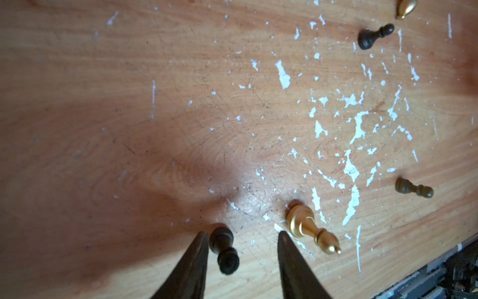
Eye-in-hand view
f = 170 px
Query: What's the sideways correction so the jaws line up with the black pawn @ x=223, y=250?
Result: 12 millimeters to the left
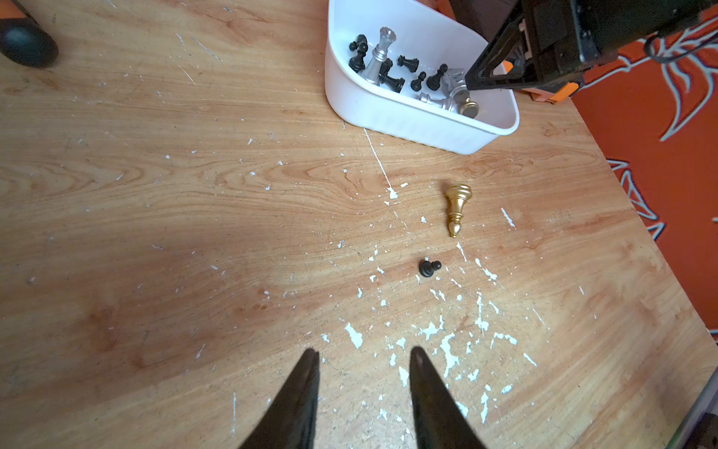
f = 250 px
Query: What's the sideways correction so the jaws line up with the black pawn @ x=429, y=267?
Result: 66 millimeters to the right
